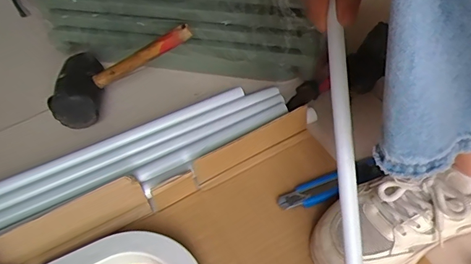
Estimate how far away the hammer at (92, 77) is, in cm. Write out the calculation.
Opposite edges: (68, 127), (184, 23)
Actual span across the view ≈ 23.0 cm
Apparent span = √((184 - 68)² + (127 - 23)²) = 156 px
Focal length ≈ 420 px
Depth = focal length · actual span / apparent span = 420 · 23.0 / 156 = 61.9 cm
